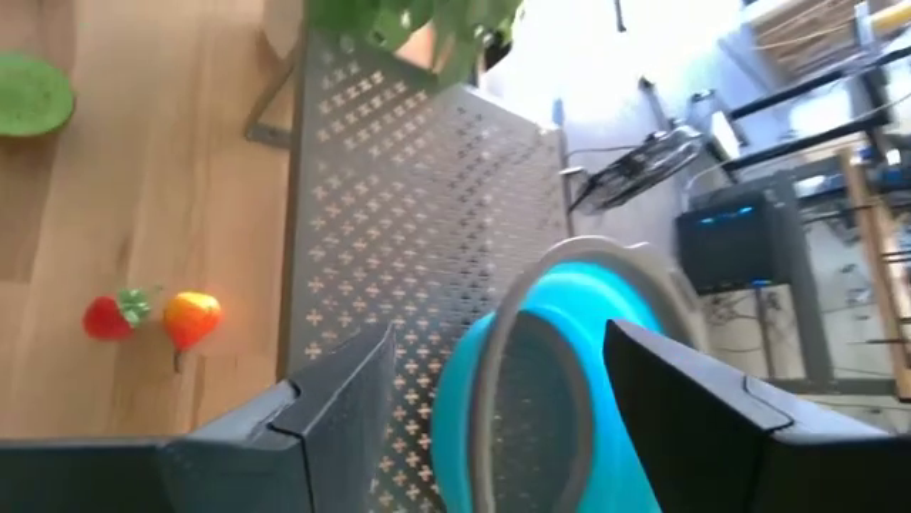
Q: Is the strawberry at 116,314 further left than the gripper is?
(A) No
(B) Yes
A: (B)
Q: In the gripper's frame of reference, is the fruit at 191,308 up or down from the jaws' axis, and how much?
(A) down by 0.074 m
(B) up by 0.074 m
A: (A)
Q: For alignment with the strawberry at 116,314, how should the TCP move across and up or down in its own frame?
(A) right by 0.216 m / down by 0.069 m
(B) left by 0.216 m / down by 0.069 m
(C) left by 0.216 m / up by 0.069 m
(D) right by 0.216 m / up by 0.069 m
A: (B)
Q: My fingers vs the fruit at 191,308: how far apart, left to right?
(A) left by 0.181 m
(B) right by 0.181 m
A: (A)
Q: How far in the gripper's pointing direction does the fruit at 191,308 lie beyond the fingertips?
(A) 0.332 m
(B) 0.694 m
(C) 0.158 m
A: (C)
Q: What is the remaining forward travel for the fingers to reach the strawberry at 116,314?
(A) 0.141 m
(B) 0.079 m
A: (A)
